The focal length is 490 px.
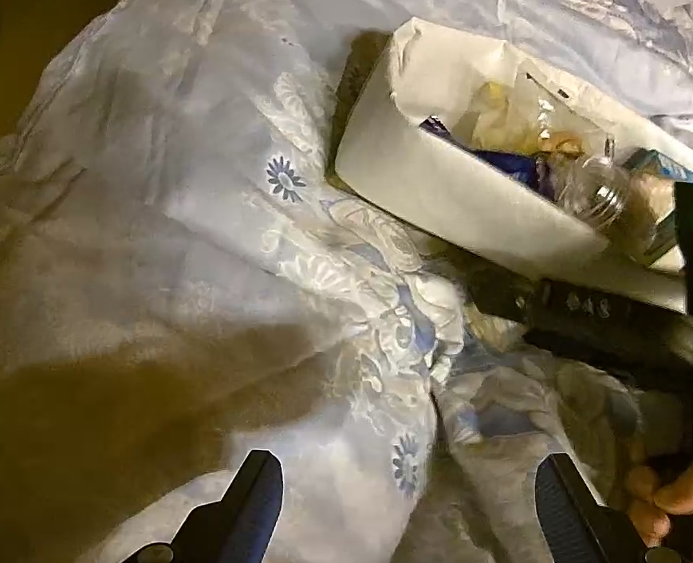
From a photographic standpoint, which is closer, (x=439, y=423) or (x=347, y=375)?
(x=347, y=375)

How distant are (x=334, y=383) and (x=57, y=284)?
0.338ft

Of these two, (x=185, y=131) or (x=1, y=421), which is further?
(x=185, y=131)

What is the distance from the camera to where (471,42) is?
12.34 inches

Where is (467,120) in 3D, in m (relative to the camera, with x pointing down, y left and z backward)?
(-0.119, -0.085, -0.339)

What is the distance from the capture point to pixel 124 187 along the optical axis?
19.3cm

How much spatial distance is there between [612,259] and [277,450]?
0.205 m

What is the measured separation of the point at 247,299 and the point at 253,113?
0.129 m

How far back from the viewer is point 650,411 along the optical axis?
0.218 metres

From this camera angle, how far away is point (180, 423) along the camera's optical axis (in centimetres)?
13.0

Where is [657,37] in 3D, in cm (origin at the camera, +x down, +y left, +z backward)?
(-32.7, -37.6, -47.8)

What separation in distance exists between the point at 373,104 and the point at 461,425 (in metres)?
0.169

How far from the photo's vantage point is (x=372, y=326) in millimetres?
216

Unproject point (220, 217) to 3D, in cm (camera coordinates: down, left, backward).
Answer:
(-2.8, 5.5, -20.8)

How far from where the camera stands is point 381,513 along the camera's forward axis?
171 mm

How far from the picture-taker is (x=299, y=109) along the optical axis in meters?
0.288

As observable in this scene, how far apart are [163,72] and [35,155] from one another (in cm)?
9.0

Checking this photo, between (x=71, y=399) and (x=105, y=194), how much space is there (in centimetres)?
9.5

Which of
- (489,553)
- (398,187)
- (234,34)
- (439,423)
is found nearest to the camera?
(489,553)

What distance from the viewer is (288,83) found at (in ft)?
0.964

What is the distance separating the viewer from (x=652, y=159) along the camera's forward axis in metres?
0.330

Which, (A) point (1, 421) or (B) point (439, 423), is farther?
(B) point (439, 423)

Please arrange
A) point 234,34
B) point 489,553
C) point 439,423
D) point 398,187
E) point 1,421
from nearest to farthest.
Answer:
point 1,421 < point 489,553 < point 439,423 < point 398,187 < point 234,34
